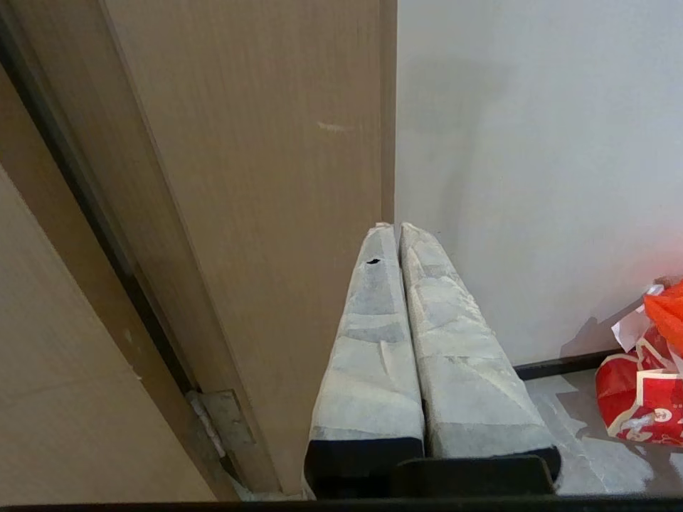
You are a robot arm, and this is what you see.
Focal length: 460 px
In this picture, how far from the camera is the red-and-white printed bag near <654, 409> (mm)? Depth: 718 mm.
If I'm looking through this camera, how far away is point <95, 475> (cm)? The camera is 54.7 cm from point <95, 475>.
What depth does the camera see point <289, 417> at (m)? About 0.633 m.
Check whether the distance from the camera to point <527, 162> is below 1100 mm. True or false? true
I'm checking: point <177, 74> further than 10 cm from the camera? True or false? true
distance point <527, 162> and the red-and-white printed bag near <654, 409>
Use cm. I'd say 46.3 cm.
